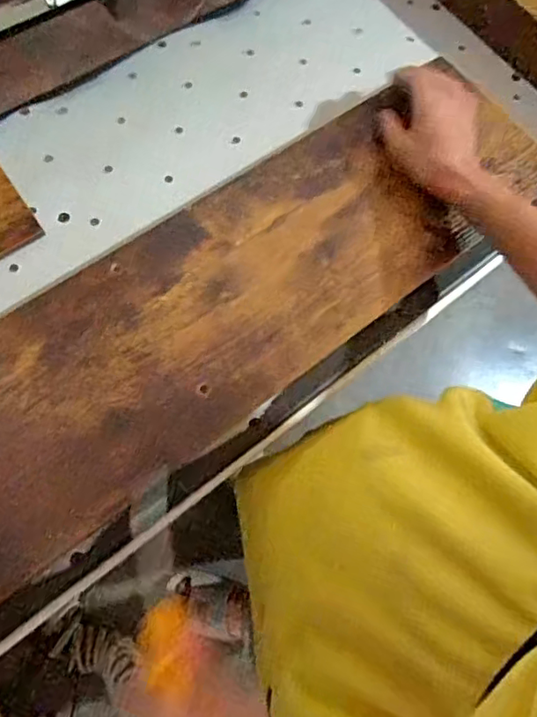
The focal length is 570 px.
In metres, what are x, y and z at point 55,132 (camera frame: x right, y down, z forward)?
(-0.246, -0.262, 0.613)

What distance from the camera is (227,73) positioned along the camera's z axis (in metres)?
0.679

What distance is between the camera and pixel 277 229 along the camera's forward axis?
614 mm

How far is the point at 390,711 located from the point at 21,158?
589 mm

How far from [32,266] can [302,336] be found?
28.9 cm

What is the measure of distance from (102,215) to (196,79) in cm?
22.0

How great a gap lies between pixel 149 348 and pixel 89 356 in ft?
0.189

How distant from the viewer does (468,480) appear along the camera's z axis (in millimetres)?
382

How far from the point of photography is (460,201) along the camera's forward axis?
24.07 inches

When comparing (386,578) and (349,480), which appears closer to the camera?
(386,578)

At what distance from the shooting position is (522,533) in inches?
12.75

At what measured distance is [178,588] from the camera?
130.5cm

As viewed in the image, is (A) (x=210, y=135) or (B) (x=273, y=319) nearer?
(B) (x=273, y=319)

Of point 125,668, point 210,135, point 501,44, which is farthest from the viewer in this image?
point 125,668

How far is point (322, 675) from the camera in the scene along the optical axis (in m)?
0.483

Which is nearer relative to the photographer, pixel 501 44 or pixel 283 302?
pixel 283 302

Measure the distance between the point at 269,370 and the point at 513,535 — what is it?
28.2 cm

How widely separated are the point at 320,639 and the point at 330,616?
23mm

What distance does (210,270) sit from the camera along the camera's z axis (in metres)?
0.583

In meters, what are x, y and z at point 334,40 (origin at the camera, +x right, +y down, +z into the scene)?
(0.089, -0.424, 0.726)

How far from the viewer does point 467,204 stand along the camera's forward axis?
61.0cm

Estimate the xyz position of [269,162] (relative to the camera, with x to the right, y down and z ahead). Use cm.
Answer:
(0.2, -22.3, 63.1)

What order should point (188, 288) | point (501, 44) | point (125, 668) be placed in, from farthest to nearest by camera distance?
1. point (125, 668)
2. point (501, 44)
3. point (188, 288)
